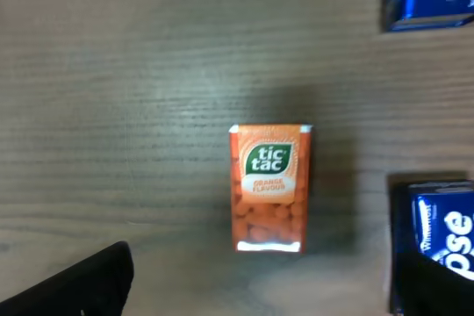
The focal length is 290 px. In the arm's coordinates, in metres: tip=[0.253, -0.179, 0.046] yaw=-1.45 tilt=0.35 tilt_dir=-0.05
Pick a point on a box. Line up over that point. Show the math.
Box: pixel (410, 14)
Spot straight below the gripper: (257, 212)
Offset right in the picture ≈ 0.064 m
Offset up in the picture ≈ 0.094 m
Picture right, in the arm's axes = (cos(yaw), sin(yaw)) = (cos(-1.45), sin(-1.45)) = (0.121, -0.993)
Picture up, in the arm's axes = (-sin(yaw), cos(yaw)) = (0.993, 0.121)
Move = offset right × picture right + offset up × picture up = 0.064 × (0.121, -0.993) + 0.094 × (0.993, 0.121) = (0.101, -0.052) m
New position = tip + move = (0.253, -0.179) + (0.101, -0.052) = (0.354, -0.231) m
Length of the move = √(0.101² + (-0.052)²) = 0.114 m
Lined up before moving (within 0.02 m)? 0.114 ≥ 0.02, so no
